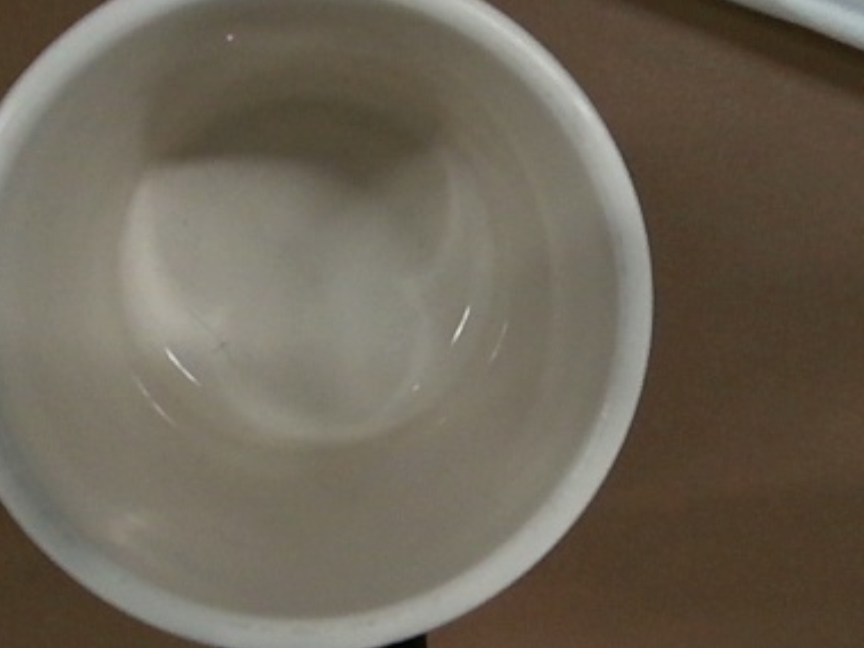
The cup appears at a camera distance of 202 millimetres.
To fit around the cup, the fingers should spread 106 millimetres.
